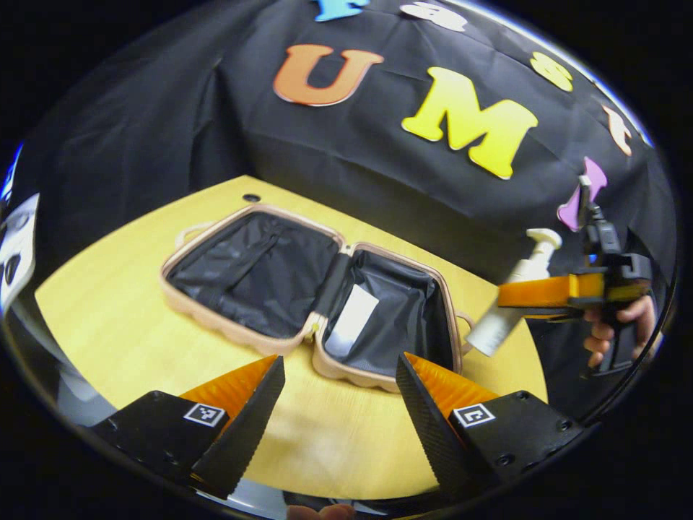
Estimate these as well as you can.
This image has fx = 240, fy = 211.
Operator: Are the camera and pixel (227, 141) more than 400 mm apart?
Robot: yes
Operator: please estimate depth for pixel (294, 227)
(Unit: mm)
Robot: 438 mm
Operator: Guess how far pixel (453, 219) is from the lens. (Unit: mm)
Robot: 615 mm
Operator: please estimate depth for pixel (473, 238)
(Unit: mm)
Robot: 635 mm
